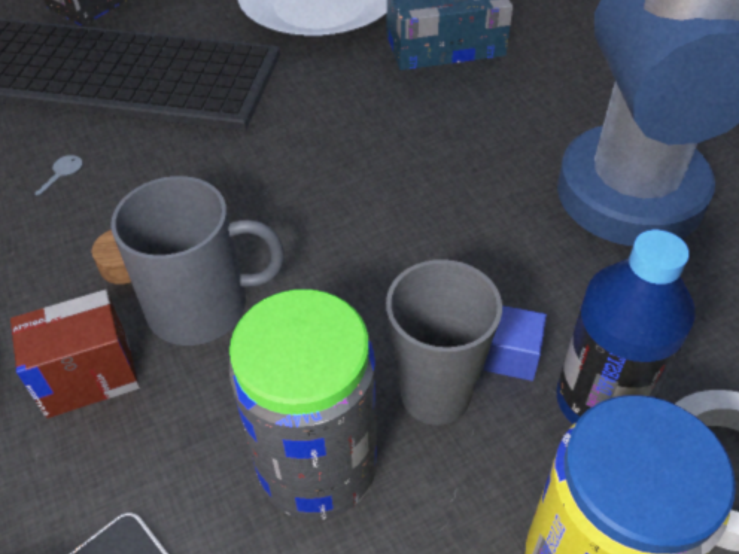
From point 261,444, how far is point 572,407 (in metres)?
0.228

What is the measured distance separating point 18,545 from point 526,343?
37.0 centimetres

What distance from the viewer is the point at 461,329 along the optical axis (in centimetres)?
56.0

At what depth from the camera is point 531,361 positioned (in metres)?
0.573

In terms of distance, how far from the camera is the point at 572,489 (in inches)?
15.58

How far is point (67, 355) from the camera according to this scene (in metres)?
0.537

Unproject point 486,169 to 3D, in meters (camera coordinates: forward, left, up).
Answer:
(0.739, -0.110, 0.101)

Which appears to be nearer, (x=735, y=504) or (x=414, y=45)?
(x=735, y=504)

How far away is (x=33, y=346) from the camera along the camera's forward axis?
54.2 centimetres

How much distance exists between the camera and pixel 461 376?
509mm

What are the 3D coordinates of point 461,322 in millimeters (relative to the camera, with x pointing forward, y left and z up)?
(555, -64, -32)

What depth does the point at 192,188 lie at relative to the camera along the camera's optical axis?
59.2 cm

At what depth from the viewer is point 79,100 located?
31.24 inches

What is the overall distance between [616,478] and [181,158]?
52.0 cm

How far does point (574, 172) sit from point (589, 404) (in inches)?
9.11
